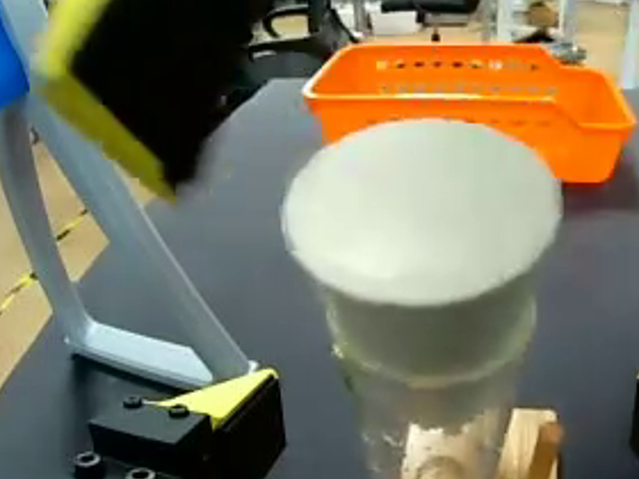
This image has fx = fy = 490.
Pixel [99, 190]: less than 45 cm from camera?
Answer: Yes
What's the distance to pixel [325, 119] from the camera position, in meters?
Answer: I'd say 0.419 m.
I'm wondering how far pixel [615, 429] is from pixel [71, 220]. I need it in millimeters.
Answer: approx 2286 mm
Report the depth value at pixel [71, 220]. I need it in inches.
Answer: About 81.3 in from the camera.
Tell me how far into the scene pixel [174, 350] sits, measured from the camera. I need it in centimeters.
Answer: Depth: 31.2 cm.
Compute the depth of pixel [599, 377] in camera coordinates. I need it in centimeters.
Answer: Somewhere near 24.5 cm.
